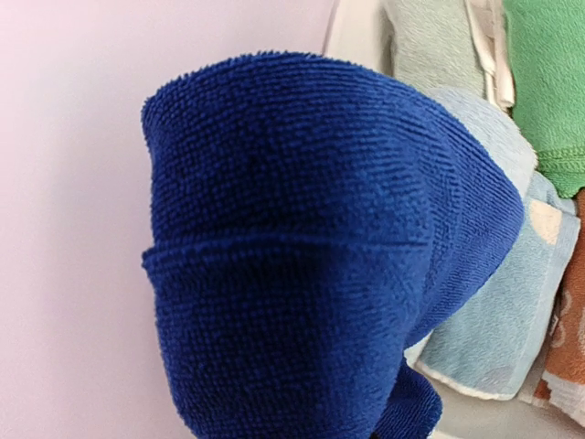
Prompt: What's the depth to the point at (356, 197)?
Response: 5.1cm

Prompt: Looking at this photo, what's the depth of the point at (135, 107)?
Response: 17.0cm

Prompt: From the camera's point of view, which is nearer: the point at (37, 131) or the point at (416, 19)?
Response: the point at (37, 131)

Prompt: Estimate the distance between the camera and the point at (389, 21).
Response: 23.3cm

